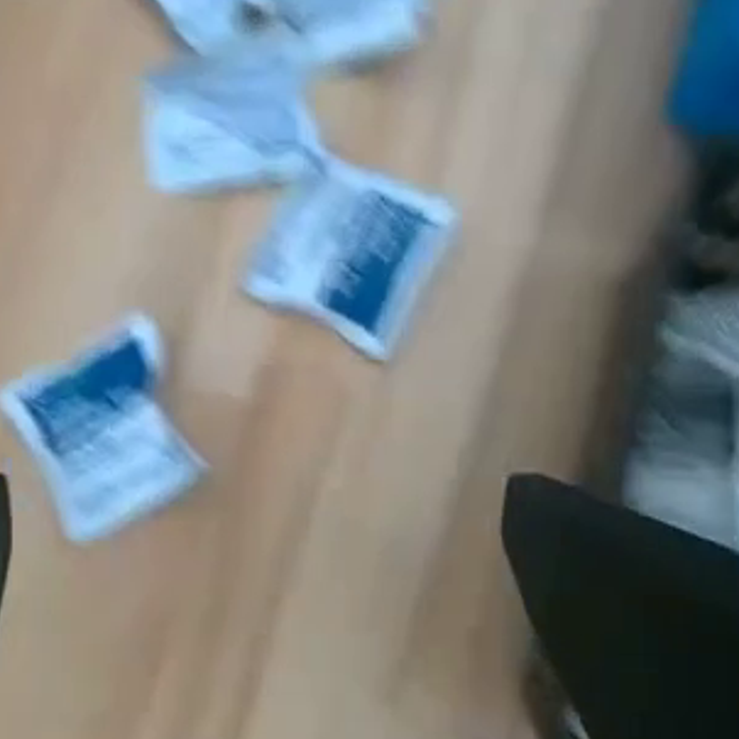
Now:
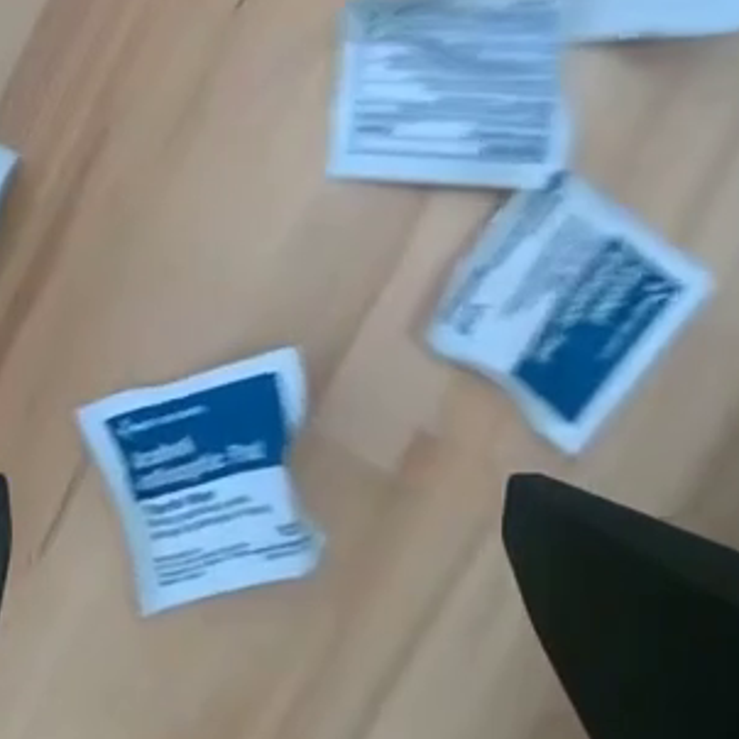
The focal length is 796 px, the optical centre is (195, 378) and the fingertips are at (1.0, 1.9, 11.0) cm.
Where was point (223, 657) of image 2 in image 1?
[143, 573]
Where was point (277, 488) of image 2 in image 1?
[153, 420]
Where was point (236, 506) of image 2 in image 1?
[129, 445]
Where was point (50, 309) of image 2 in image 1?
out of view
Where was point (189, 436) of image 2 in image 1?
[83, 396]
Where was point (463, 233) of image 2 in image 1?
[260, 215]
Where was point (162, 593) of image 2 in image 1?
[85, 525]
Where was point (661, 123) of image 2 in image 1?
[389, 112]
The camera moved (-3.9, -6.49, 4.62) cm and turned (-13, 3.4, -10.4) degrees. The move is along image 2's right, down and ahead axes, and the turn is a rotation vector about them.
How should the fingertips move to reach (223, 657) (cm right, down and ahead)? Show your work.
In image 1: (143, 573)
Lens distortion: small
With the camera's turn undone = (143, 573) rotated by (13, -3.4, 10.4) degrees = (80, 374)
Parallax in y = 374 - 657 = -283 px
Pixels from centre = 374 - 378 = -4 px
Depth = (focal length * move down - pixels from centre * move ahead) / parallax = (796 * (-6.49) - (-4) * 4.62) / (-283) = (-5166.04 - (-18.48)) / (-283) = -5147.56 / (-283) = 18.2 cm
Right of the camera = (x - centre x) * depth / focal length = (223 - 195) * 18.2 / 796 = 0.6 cm
Down from the camera = (y - centre y) * depth / focal length = (657 - 378) * 18.2 / 796 = 6.4 cm
Offset = (right, down, depth) - fingertips = (0.6, 6.4, 18.2) - (1.0, 1.9, 11.0) = (-0.4, 4.5, 7.2) cm
Between the fingers? no
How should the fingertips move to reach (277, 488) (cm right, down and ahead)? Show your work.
In image 1: (153, 420)
Lens distortion: small
With the camera's turn undone = (153, 420) rotated by (13, -3.4, 10.4) degrees = (114, 226)
Parallax in y = 226 - 488 = -262 px
Pixels from centre = 226 - 378 = -152 px
Depth = (focal length * move down - pixels from centre * move ahead) / parallax = (796 * (-6.49) - (-152) * 4.62) / (-262) = (-5166.04 - (-702.24)) / (-262) = -4463.8 / (-262) = 17.0 cm
Right of the camera = (x - centre x) * depth / focal length = (277 - 195) * 17.0 / 796 = 1.8 cm
Down from the camera = (y - centre y) * depth / focal length = (488 - 378) * 17.0 / 796 = 2.3 cm
Offset = (right, down, depth) - fingertips = (1.8, 2.3, 17.0) - (1.0, 1.9, 11.0) = (0.8, 0.4, 6.0) cm
Between the fingers? no
